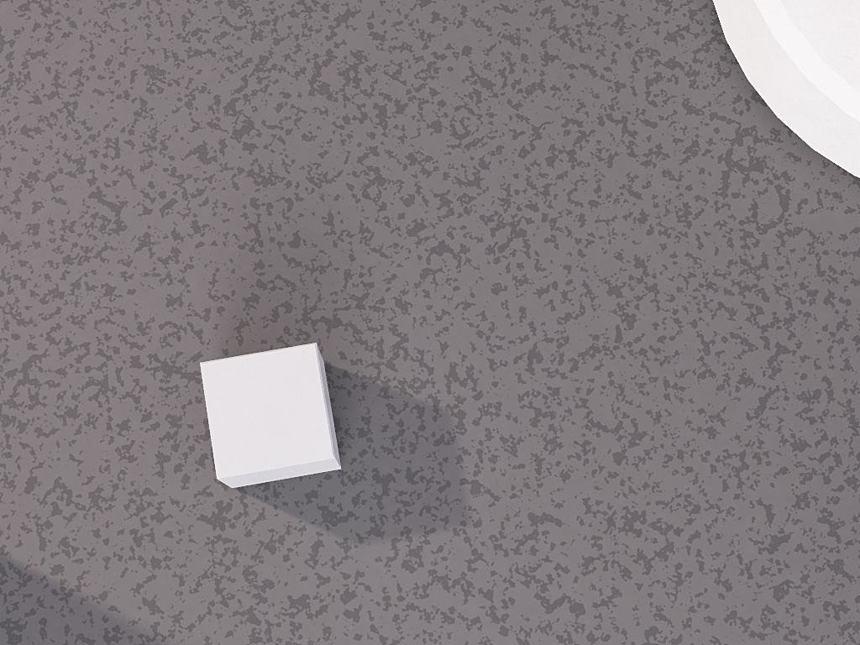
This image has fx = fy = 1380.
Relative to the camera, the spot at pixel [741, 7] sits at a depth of 34.1 cm.
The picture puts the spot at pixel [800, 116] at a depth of 34.5 cm.
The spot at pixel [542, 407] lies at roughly 34.3 cm from the camera.
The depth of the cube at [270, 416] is 31.4 cm.
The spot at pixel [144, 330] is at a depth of 34.6 cm.
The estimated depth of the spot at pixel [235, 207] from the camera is 35.2 cm.
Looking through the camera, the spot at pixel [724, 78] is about 36.1 cm away.
